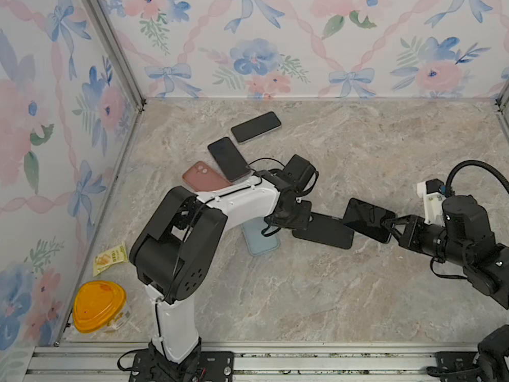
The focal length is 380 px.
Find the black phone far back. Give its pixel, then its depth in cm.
(248, 130), 115.0 cm
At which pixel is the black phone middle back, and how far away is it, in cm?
(232, 163), 108.6 cm
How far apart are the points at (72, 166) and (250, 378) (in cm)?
62.6
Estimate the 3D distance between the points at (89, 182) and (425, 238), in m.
0.83
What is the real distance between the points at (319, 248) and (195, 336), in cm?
35.7
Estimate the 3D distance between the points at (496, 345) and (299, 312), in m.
0.38
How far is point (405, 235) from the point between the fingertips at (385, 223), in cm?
9.5
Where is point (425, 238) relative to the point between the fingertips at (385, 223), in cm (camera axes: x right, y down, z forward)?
5.1, 0.6, -10.6
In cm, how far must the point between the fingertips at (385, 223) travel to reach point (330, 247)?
17.6
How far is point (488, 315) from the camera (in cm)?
82.9
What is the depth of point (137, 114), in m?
1.26
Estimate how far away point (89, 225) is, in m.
0.99
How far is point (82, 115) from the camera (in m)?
0.96
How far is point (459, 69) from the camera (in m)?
1.19
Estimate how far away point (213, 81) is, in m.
1.21
